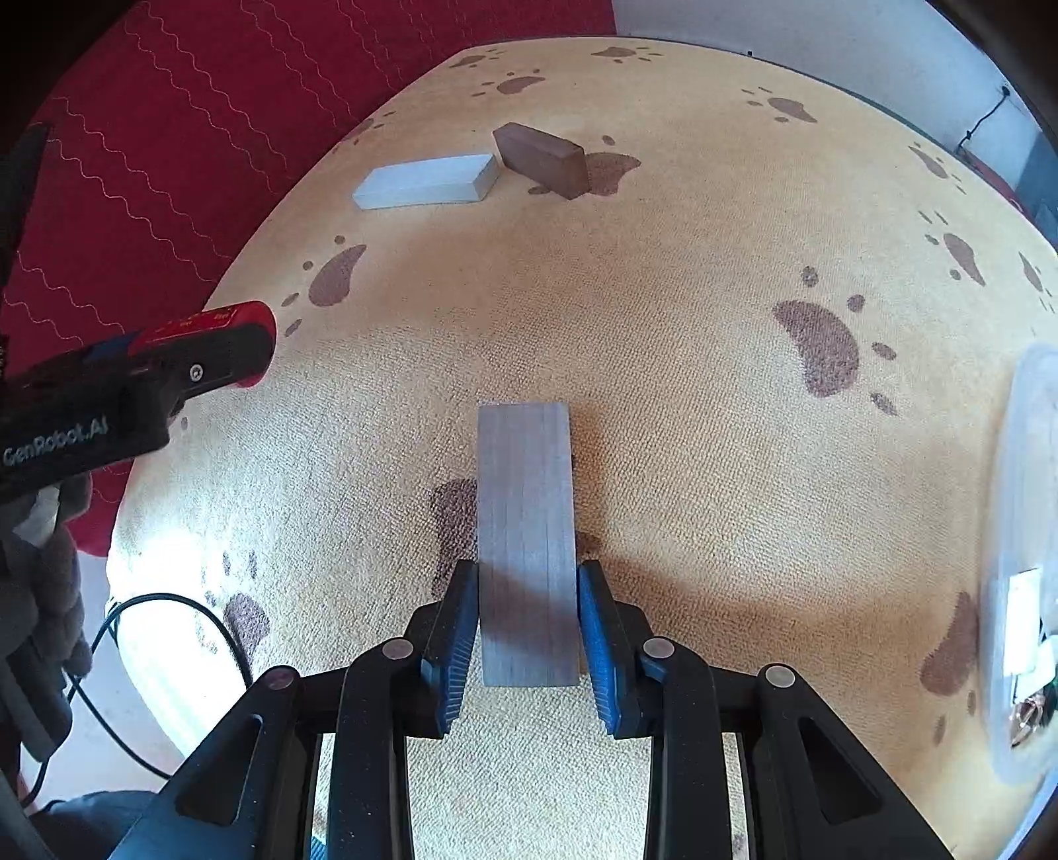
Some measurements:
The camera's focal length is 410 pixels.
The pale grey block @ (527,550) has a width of 29 mm.
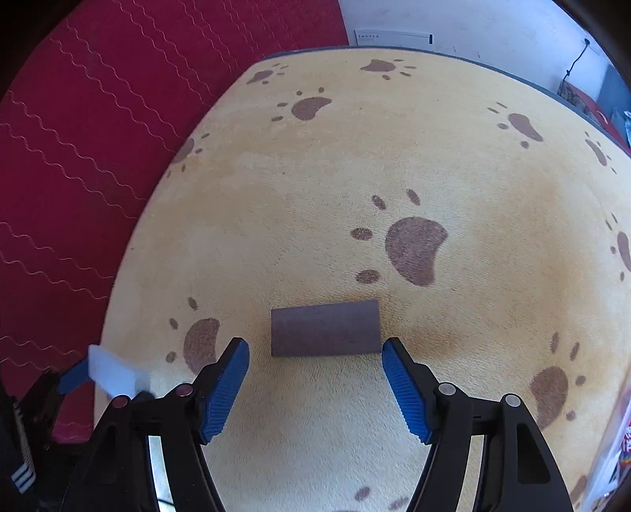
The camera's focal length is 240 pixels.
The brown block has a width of 29 mm.
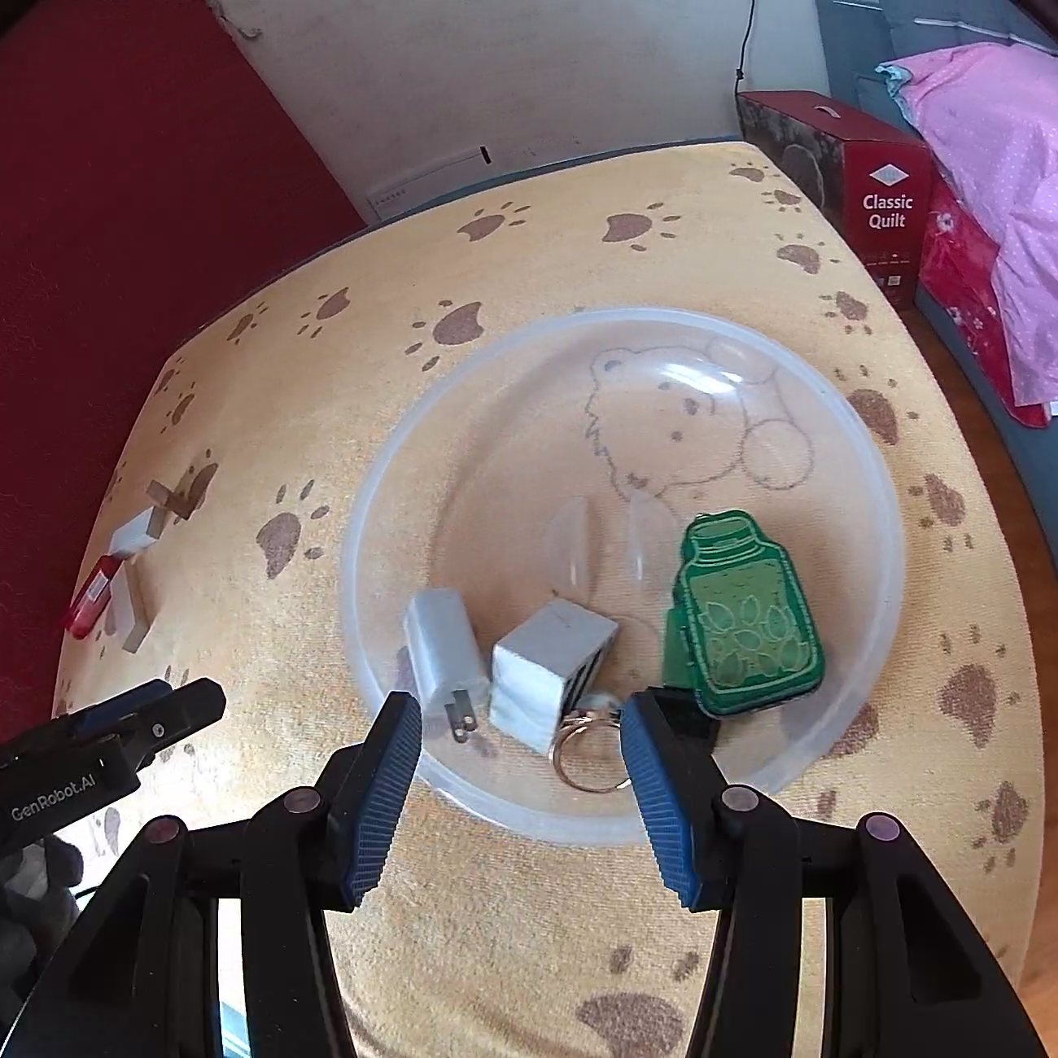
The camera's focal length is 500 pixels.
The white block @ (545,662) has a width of 35 mm.
